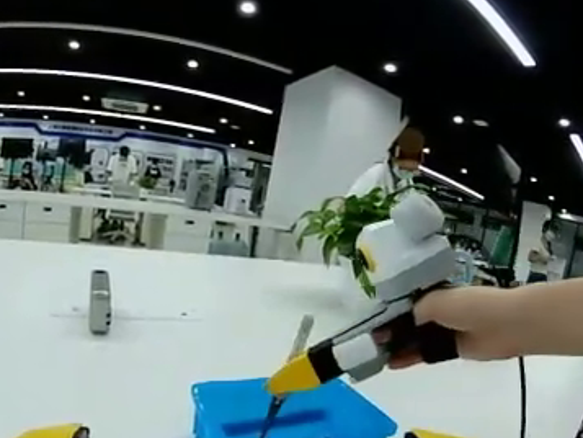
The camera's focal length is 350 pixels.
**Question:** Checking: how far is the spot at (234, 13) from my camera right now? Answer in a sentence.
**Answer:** The range from the camera to the spot at (234, 13) is 272.9 cm.

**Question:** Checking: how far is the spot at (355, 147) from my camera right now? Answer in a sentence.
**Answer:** The range from the camera to the spot at (355, 147) is 322.4 cm.

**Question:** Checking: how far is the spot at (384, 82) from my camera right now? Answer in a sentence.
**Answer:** The range from the camera to the spot at (384, 82) is 346.6 cm.

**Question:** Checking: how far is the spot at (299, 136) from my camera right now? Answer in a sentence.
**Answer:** The range from the camera to the spot at (299, 136) is 346.5 cm.

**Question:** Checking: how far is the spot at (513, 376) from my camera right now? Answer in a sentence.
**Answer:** The range from the camera to the spot at (513, 376) is 54.1 cm.

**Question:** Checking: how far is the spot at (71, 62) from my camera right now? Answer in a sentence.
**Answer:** The range from the camera to the spot at (71, 62) is 351.6 cm.

